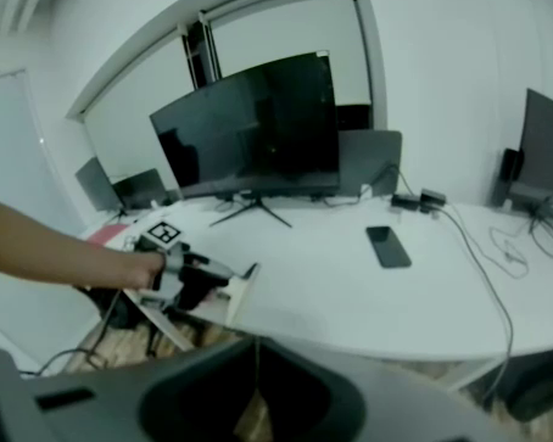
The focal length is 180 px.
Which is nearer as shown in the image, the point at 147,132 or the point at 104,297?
the point at 104,297

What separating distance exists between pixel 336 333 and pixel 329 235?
0.29 meters

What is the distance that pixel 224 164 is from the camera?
0.60m

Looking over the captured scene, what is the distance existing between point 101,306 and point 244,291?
0.93 m

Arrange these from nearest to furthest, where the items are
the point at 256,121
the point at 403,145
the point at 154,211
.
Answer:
the point at 256,121 → the point at 403,145 → the point at 154,211

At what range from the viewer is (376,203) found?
0.64 metres

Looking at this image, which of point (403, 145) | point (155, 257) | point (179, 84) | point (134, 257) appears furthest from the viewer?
point (179, 84)

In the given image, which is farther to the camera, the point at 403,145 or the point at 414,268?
the point at 403,145

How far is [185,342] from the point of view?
32.24 inches

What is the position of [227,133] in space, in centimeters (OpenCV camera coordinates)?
(-14.5, -27.2, 53.6)

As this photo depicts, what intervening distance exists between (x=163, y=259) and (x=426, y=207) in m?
0.69

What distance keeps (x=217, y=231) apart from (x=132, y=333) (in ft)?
4.35

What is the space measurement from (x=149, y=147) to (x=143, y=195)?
0.34 m

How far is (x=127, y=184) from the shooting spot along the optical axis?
1040mm

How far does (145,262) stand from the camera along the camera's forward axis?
0.848ft

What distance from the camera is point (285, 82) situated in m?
0.42

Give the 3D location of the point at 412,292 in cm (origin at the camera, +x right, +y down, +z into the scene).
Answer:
(27.8, 13.5, 31.3)

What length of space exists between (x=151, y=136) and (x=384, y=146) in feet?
4.26

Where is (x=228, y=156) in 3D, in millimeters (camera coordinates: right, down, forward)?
(-152, -213, 580)

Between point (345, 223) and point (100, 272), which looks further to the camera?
point (345, 223)

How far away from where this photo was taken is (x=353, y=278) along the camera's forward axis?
37.4cm

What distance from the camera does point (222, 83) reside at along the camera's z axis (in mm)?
452

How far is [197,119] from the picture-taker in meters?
0.53
